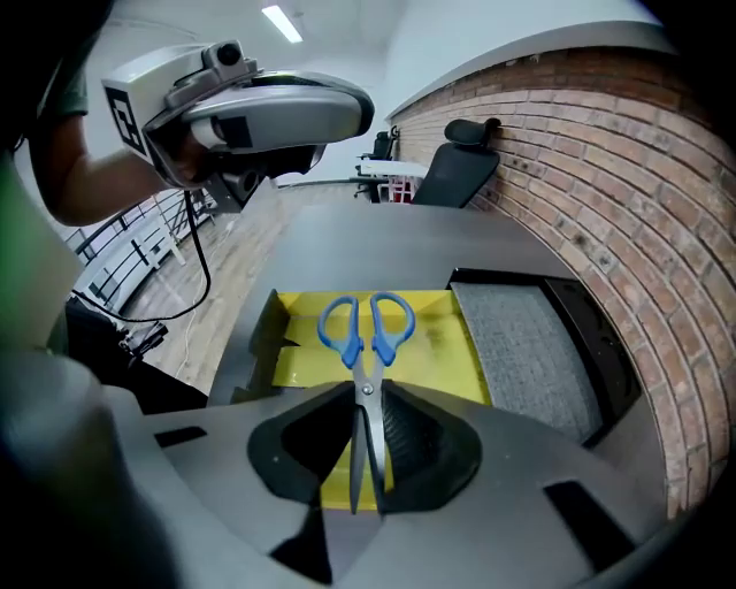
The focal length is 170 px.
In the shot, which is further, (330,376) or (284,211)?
(284,211)

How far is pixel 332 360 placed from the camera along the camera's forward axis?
18.2 cm

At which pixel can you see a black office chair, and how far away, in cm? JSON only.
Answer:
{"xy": [460, 161], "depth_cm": 62.6}

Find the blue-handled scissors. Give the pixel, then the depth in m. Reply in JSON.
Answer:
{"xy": [389, 344], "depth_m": 0.117}

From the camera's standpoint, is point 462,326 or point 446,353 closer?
point 446,353

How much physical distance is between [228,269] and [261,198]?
8.129 ft

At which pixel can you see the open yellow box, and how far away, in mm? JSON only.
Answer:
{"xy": [443, 362], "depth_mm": 179}

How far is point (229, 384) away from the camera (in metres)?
0.16

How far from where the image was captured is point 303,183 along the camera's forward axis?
338.6 cm

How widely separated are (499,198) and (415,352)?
80.1 centimetres

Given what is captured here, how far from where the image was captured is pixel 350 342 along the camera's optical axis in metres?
0.12

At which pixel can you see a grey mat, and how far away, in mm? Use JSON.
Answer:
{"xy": [523, 345], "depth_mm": 131}

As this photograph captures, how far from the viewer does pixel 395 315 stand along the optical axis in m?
0.22

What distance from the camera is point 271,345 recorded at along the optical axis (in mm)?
171

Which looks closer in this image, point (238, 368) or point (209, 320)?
point (238, 368)

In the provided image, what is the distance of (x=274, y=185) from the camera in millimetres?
3550

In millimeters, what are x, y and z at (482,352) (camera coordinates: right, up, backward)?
(95, -47, -130)

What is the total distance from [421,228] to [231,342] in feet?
1.44

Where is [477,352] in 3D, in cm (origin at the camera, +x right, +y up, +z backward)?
(9.1, -4.7, -13.1)

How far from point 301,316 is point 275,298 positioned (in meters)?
0.04

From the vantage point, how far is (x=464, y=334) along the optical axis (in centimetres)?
20.2
